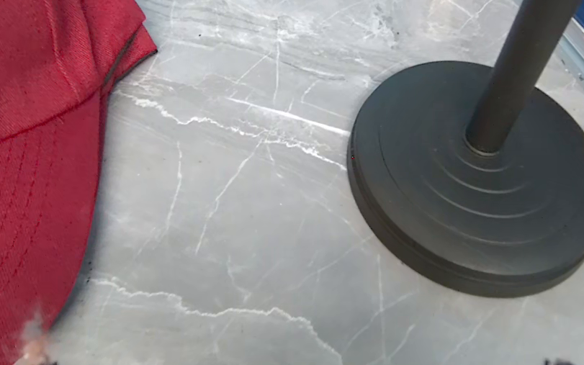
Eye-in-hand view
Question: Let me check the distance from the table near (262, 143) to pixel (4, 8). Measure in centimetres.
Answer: Around 12.1 centimetres.

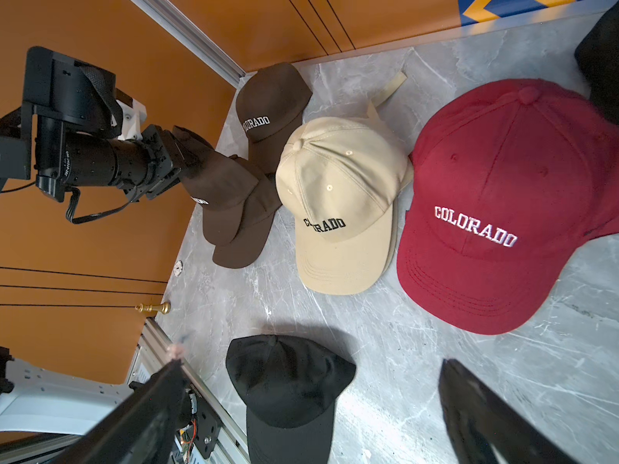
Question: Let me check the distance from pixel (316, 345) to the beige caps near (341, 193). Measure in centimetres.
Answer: Around 20.9 centimetres.

